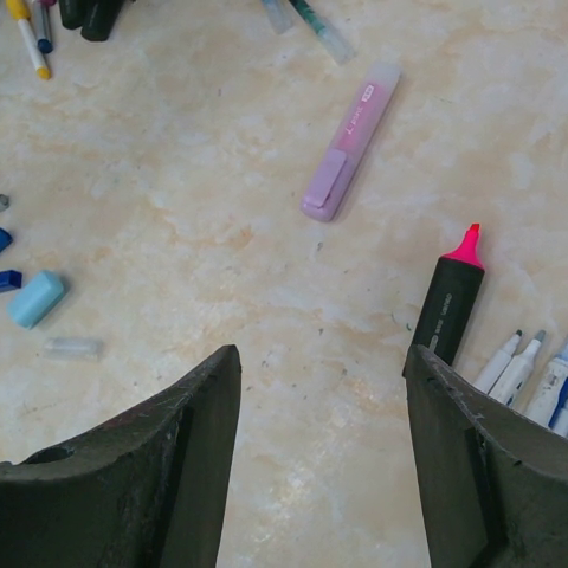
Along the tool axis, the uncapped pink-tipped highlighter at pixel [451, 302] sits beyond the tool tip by 9.9 cm.
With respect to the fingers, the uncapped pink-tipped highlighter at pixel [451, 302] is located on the right.
